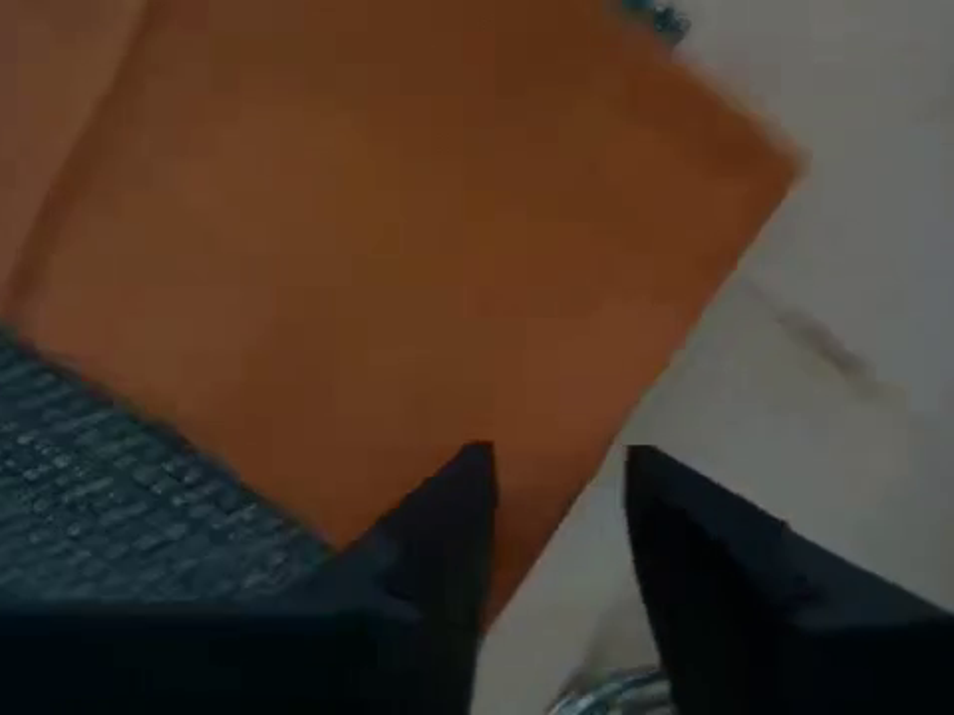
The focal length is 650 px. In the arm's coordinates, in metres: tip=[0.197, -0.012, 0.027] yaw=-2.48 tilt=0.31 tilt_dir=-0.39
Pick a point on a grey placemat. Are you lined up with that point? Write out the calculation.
Grey placemat: pixel (42, 499)
Spot straight below the gripper: (570, 429)
Error right in the picture ≈ -0.131 m
Error up in the picture ≈ -0.020 m
Picture right, in the arm's axes = (cos(yaw), sin(yaw)) = (cos(-2.48), sin(-2.48)) = (-0.789, -0.614)
Picture up, in the arm's axes = (-sin(yaw), cos(yaw)) = (0.614, -0.789)
Move = error right × picture right + error up × picture up = -0.131 × (-0.789, -0.614) + (-0.020) × (0.614, -0.789) = (0.091, 0.096) m
Target = tip + move = (0.197, -0.012) + (0.091, 0.096) = (0.288, 0.084) m
Length of the move = √(0.091² + 0.096²) = 0.132 m
Lined up (within 0.02 m)? 0.132 ≥ 0.02, so no
